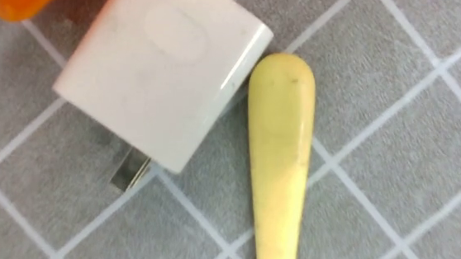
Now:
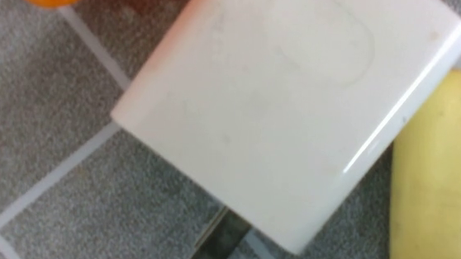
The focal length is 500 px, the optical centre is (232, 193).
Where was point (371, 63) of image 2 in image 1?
[209, 49]
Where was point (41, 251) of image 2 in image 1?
[16, 189]
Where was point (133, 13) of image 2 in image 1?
[71, 23]
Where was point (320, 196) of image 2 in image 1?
[184, 132]
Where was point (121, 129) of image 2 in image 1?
[66, 101]
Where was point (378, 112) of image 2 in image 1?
[216, 79]
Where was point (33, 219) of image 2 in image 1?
[9, 167]
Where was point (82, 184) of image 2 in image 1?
[42, 140]
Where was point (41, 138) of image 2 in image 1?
[13, 110]
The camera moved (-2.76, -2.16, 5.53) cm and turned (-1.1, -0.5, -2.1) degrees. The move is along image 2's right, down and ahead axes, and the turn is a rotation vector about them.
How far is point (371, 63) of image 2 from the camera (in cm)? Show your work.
In image 1: (209, 49)
Lens distortion: small
With the camera's turn undone = (209, 49) rotated by (1.1, 0.5, 2.1) degrees = (219, 38)
Parallax in x = 219 - 371 = -152 px
Pixels from centre = 219 - 232 = -13 px
Depth = (focal length * move right - pixels from centre * move ahead) / parallax = (500 * (-2.76) - (-13) * 5.53) / (-152) = (-1380 - (-71.89)) / (-152) = -1308.11 / (-152) = 8.6 cm
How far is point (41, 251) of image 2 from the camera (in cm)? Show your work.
In image 1: (16, 189)
Lens distortion: small
With the camera's turn undone = (16, 189) rotated by (1.1, 0.5, 2.1) degrees = (22, 172)
Parallax in y = 172 - 251 = -79 px
Pixels from centre = 172 - 193 = -21 px
Depth = (focal length * move down - pixels from centre * move ahead) / parallax = (500 * (-2.16) - (-21) * 5.53) / (-79) = (-1080 - (-116.13)) / (-79) = -963.87 / (-79) = 12.2 cm
